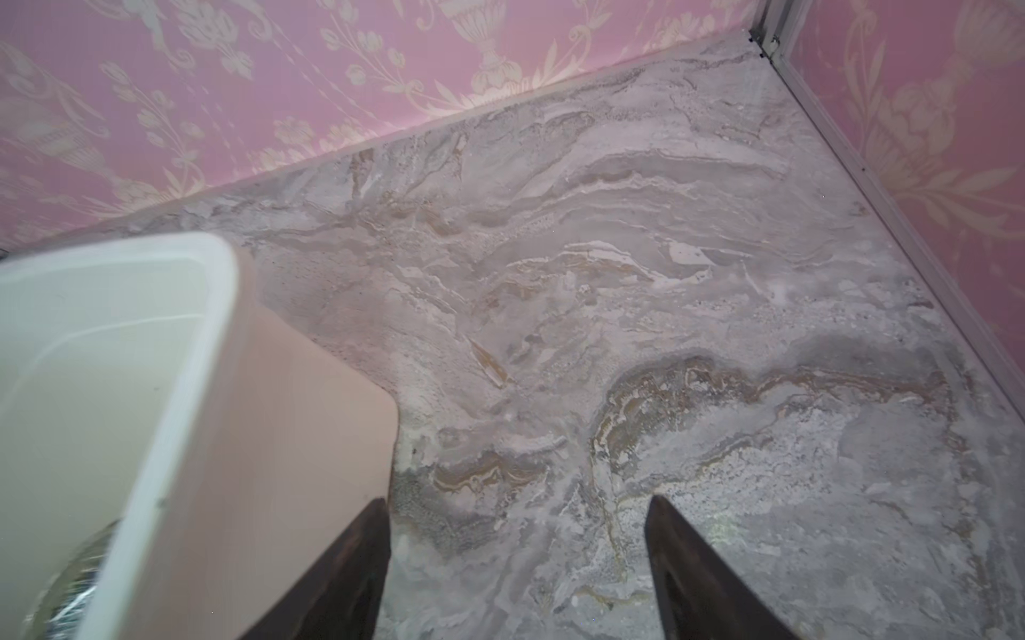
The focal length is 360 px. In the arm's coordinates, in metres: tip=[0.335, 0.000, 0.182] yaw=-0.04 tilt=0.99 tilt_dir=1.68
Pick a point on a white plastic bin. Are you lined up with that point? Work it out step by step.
White plastic bin: at (183, 421)
Spot straight below the gripper: (570, 526)
Offset right in the picture ~ -0.110 m
Offset up in the picture ~ 0.026 m
Picture right, in the arm's axes = (cos(yaw), sin(yaw)) = (cos(-0.04), sin(-0.04)) = (0.999, -0.040)
Picture up, in the arm's axes = (-sin(yaw), cos(yaw)) = (0.040, 0.999)
Move = offset right * picture right + offset up * picture up = -0.110 * (0.999, -0.040) + 0.026 * (0.040, 0.999) = (-0.109, 0.030) m
Goal = tip + move = (0.335, 0.000) + (-0.109, 0.030) = (0.226, 0.030) m
Length of the move = sqrt((-0.109)**2 + 0.030**2) = 0.113 m
Lined up (within 0.02 m)? 0.113 >= 0.02, so no
